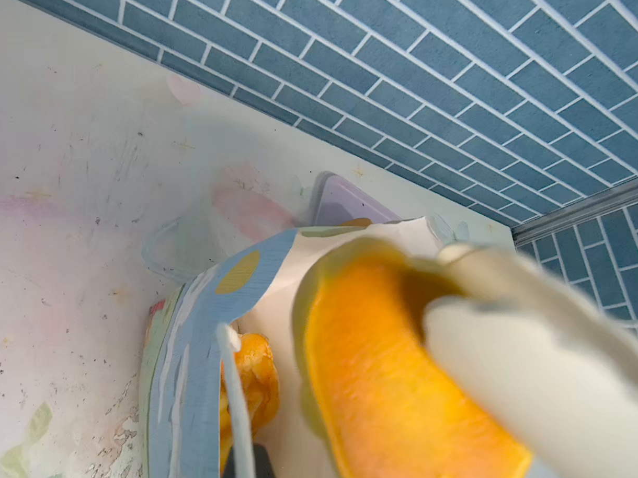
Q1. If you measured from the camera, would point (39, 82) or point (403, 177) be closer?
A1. point (39, 82)

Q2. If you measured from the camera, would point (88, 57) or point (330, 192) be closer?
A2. point (88, 57)

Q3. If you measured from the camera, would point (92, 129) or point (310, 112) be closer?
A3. point (92, 129)

